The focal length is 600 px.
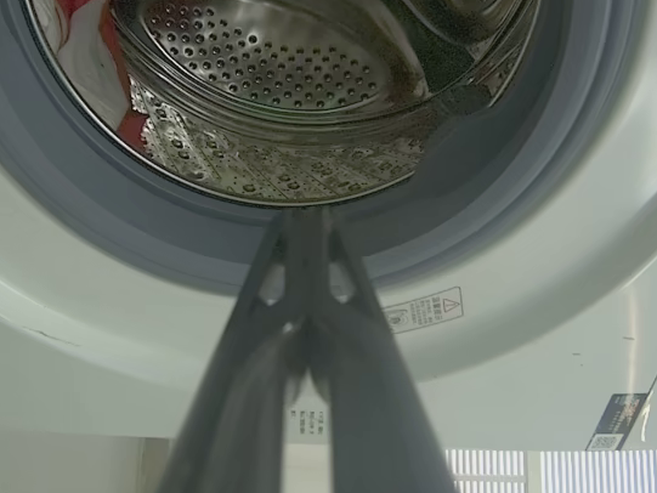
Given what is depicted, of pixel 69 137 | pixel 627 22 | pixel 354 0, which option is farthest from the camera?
pixel 354 0

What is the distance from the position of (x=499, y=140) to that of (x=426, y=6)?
0.357m

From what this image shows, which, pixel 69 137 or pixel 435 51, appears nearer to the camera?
pixel 69 137

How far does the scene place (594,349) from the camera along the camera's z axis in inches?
15.39

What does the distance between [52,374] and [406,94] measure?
0.506 m

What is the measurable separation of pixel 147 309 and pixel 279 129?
16.41 inches

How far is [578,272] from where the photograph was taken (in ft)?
1.206

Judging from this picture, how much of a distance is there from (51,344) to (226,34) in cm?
44.1

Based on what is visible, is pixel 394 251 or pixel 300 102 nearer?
pixel 394 251

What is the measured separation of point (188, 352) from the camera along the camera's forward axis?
42.9cm

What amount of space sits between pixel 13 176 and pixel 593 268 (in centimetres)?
34.6

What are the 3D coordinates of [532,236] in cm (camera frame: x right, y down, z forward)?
(12.0, -0.6, 35.9)

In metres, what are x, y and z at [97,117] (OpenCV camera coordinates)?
(-0.161, -0.089, 0.408)

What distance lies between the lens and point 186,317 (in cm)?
41.2

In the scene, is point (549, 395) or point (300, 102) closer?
point (549, 395)

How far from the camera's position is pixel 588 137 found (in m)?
0.318

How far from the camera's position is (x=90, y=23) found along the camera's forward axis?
1.719 ft

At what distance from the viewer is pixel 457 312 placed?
0.400 meters

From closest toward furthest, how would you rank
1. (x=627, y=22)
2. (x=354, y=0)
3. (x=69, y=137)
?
(x=627, y=22), (x=69, y=137), (x=354, y=0)

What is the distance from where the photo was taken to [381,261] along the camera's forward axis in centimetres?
37.3

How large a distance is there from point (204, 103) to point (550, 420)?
527 mm

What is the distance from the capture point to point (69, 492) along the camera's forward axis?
3.975 feet

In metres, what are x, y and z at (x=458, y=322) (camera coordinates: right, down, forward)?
(0.084, 0.050, 0.404)
